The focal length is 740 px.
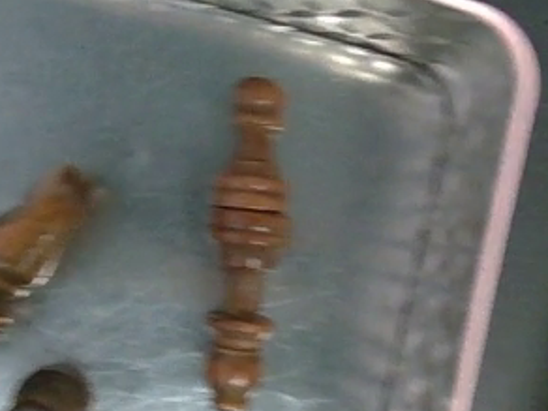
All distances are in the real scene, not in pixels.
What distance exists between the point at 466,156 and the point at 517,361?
57mm

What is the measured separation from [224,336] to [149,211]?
0.03 meters

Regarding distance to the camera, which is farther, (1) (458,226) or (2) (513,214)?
(2) (513,214)

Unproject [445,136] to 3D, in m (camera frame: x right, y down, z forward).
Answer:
(0.040, -0.016, 0.168)

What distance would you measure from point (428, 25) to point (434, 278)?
51 mm

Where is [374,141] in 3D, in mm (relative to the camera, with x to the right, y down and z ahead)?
(23, -14, 169)

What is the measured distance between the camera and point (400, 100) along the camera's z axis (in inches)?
6.68

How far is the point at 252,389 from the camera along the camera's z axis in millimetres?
153

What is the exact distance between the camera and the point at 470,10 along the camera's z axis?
12.3 cm

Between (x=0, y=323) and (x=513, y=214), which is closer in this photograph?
(x=0, y=323)

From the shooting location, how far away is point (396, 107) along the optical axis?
0.556 ft

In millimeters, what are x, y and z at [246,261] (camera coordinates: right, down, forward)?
(-5, 12, 152)

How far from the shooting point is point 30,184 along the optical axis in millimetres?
162

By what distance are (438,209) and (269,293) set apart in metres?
0.04

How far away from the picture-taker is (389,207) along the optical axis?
0.554 ft

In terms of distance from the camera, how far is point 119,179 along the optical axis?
0.16 meters

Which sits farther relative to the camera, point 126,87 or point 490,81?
point 126,87

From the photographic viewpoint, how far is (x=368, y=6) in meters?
0.14

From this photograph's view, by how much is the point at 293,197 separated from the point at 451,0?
60mm

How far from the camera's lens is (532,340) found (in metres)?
0.17

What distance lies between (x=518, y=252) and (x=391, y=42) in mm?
59
